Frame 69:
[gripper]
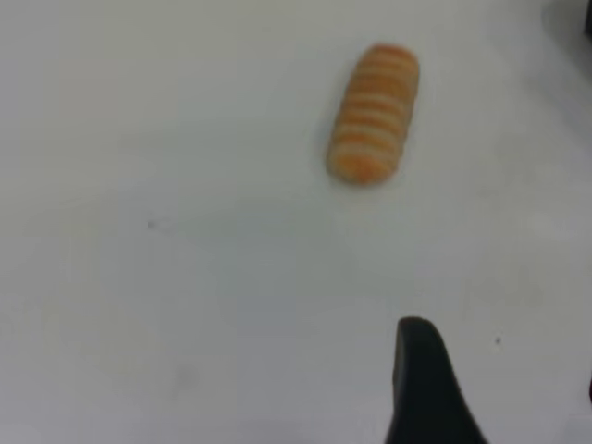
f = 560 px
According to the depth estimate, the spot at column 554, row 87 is 55.9 centimetres from the camera.
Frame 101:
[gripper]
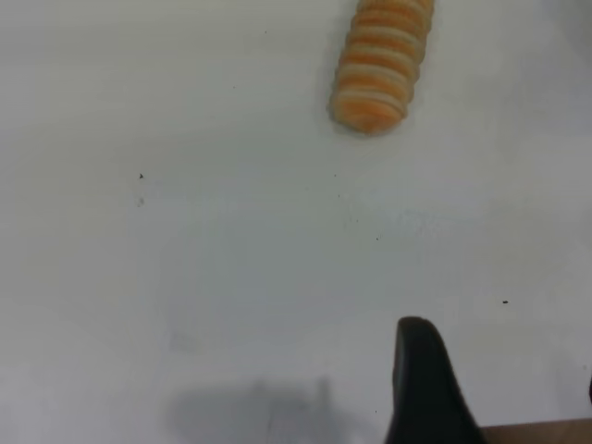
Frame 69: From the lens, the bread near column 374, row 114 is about 49.1 centimetres away.
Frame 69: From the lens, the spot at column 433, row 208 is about 49.8 centimetres away.
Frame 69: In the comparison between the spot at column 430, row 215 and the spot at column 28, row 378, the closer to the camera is the spot at column 28, row 378.
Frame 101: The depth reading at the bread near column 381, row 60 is 44.4 centimetres.
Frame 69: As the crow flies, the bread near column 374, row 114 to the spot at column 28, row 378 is 34.6 centimetres.
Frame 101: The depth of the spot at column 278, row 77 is 48.0 centimetres.
